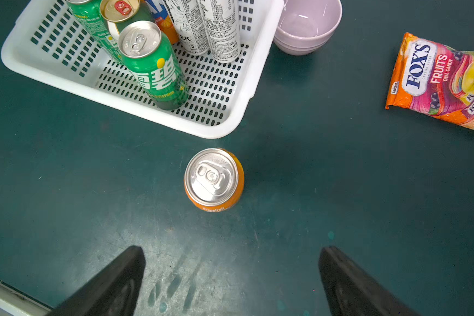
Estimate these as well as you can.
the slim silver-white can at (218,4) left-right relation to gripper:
Left
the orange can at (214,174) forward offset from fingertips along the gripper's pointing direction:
96 mm
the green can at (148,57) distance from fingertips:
228 mm
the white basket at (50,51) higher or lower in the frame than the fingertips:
Higher
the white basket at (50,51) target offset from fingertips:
287 mm to the left, 93 mm up, 266 mm forward
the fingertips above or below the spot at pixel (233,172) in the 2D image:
Below
